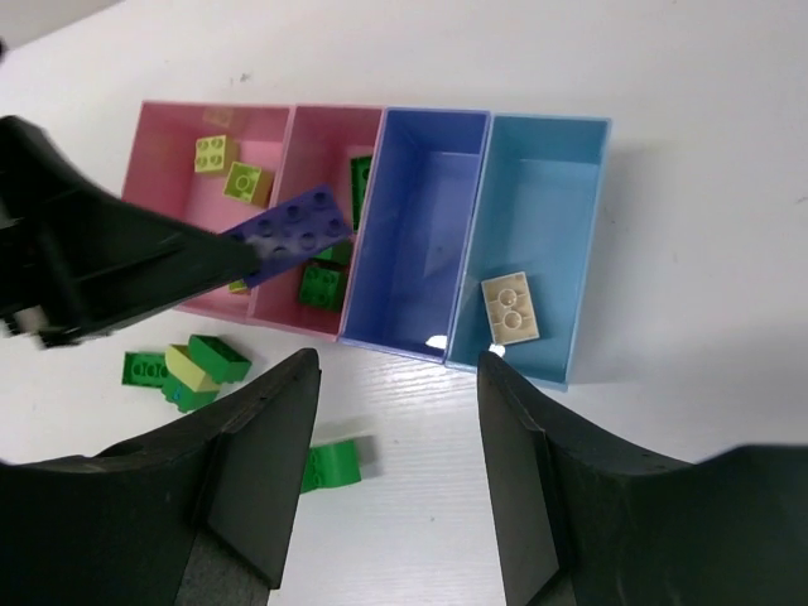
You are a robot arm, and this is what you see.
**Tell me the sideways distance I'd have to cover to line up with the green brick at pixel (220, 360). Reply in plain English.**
Close to 15.5 centimeters to the left.

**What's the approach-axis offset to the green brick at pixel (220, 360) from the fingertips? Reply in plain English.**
Roughly 14.0 centimeters.

